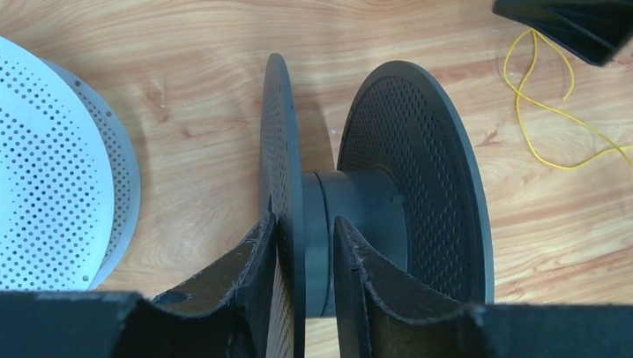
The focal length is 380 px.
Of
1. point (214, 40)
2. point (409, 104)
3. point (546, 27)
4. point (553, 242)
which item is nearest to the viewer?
point (409, 104)

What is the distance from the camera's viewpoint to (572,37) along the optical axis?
9.89 inches

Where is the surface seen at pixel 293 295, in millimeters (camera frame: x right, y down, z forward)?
(-7, 35, 113)

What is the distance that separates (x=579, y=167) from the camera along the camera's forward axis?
36.3cm

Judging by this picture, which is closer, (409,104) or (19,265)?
(409,104)

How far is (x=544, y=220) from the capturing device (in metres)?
0.36

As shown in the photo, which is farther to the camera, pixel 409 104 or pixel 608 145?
pixel 608 145

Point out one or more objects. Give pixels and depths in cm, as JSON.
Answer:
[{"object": "upright black spool", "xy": [421, 167], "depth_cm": 16.7}]

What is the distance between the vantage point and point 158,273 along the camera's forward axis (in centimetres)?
29.2

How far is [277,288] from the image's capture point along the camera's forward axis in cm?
13.1

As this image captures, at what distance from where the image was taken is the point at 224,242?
0.30 metres

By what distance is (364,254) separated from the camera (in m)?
0.10

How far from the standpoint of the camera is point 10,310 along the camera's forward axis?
33 millimetres

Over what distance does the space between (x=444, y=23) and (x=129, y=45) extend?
0.843ft

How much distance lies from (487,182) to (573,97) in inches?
4.65

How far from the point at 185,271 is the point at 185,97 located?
0.14 meters

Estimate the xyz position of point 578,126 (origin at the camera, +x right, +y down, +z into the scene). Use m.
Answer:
(0.247, -0.049, 0.361)

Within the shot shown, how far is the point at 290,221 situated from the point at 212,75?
207mm
